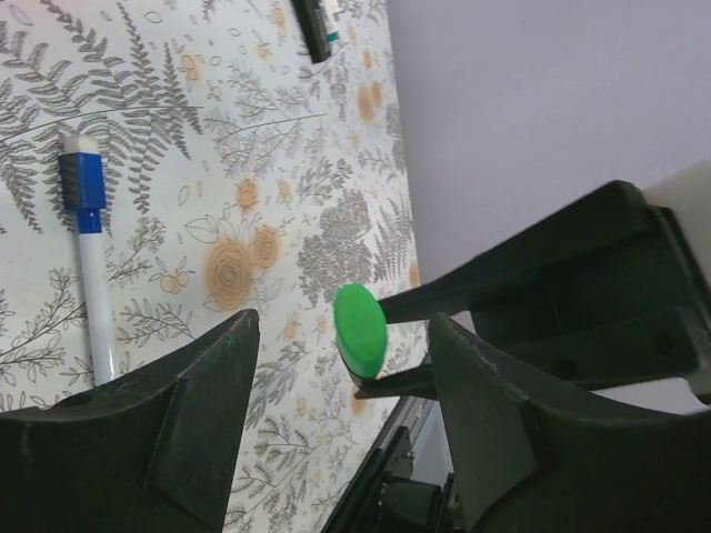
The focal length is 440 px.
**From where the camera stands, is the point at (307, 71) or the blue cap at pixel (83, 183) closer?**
The blue cap at pixel (83, 183).

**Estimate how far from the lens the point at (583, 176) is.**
0.542 metres.

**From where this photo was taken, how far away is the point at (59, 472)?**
About 0.053 metres from the camera.

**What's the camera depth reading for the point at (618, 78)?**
Approximately 0.500 metres.

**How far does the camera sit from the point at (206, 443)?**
Approximately 0.098 metres.

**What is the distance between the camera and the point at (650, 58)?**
Roughly 0.483 metres from the viewpoint.

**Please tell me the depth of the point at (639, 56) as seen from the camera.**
0.486 metres.

